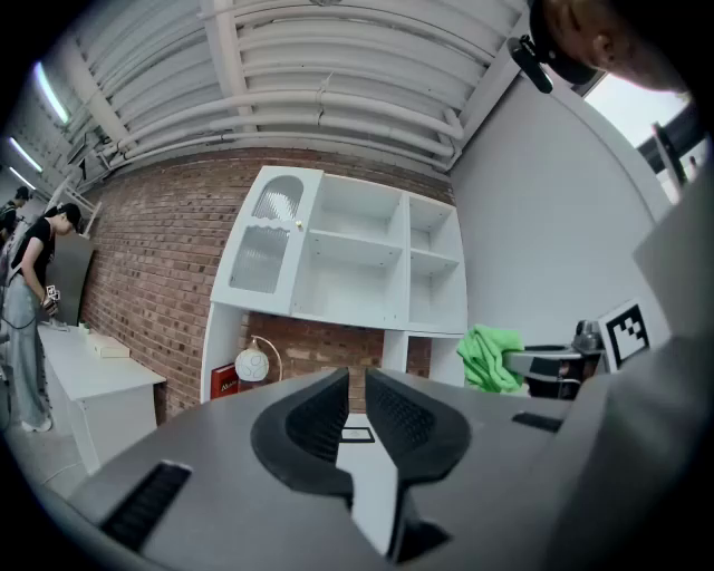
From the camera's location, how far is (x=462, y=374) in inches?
23.65

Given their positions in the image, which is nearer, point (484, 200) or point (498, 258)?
point (498, 258)

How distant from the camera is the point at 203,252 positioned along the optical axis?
82.2 cm

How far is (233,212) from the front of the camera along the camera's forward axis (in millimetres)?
912

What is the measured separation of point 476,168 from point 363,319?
1.42m

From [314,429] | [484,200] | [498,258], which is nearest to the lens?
[314,429]

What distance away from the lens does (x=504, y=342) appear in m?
0.18

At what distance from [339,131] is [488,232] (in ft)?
4.22

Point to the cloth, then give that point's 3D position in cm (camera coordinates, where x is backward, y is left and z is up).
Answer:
[488,354], at (-18.9, -18.2, -9.5)

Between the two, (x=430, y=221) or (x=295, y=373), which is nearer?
(x=295, y=373)

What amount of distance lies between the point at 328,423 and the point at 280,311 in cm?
49.7

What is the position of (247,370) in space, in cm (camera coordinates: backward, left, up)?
(-52.6, 40.9, -31.8)

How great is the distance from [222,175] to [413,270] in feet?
5.12

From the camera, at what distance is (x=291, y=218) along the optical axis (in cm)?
61.0

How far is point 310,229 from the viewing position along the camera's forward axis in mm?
649

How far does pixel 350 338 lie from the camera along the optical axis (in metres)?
0.86

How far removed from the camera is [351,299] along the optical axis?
0.83 meters

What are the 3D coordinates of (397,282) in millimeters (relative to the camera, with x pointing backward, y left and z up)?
(-690, -171, 13)
